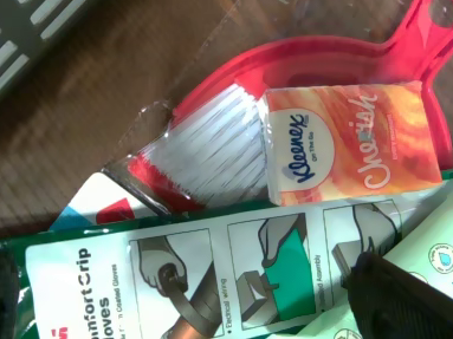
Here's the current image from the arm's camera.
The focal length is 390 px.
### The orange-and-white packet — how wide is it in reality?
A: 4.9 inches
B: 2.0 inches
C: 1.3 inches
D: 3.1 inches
B: 2.0 inches

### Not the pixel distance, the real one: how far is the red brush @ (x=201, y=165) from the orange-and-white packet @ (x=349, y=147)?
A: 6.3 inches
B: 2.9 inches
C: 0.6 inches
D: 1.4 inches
B: 2.9 inches

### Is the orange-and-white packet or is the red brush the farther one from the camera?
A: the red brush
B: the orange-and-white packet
A: the red brush

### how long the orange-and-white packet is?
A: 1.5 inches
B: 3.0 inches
B: 3.0 inches

